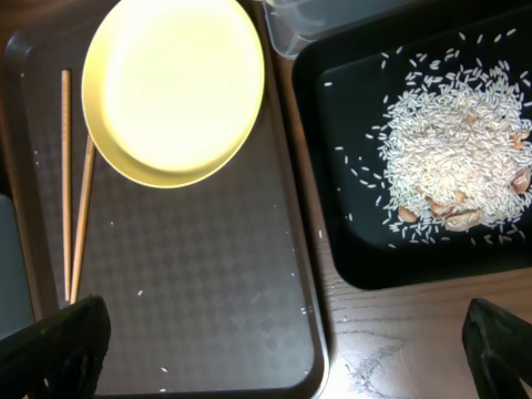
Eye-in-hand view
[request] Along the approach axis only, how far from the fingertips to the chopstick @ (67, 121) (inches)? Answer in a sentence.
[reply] The forward offset of the chopstick @ (67, 121) from the gripper's fingertips along the tool axis is 11.7 inches.
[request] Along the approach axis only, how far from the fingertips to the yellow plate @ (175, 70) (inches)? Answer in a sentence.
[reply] The forward offset of the yellow plate @ (175, 70) from the gripper's fingertips along the tool axis is 11.1 inches.
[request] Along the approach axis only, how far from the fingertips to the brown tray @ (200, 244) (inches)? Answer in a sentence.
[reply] The forward offset of the brown tray @ (200, 244) from the gripper's fingertips along the tool axis is 8.5 inches.
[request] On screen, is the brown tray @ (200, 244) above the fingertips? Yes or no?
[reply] Yes.
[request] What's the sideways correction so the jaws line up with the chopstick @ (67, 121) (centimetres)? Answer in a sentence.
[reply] To line the gripper up with the chopstick @ (67, 121), it needs to move 22.5 centimetres left.
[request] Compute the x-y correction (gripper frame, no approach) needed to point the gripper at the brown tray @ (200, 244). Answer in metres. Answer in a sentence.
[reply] To line the gripper up with the brown tray @ (200, 244) in its own frame, it should move 0.078 metres left and 0.108 metres down.
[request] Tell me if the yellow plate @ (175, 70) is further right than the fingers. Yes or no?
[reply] no
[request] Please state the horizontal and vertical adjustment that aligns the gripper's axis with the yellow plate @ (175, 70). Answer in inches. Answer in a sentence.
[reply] Aligning the claw with the yellow plate @ (175, 70) in the gripper's frame takes 4.0 inches left and 1.6 inches up.
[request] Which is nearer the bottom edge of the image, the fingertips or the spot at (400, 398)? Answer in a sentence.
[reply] The spot at (400, 398) is nearer the bottom of the image than the fingertips.
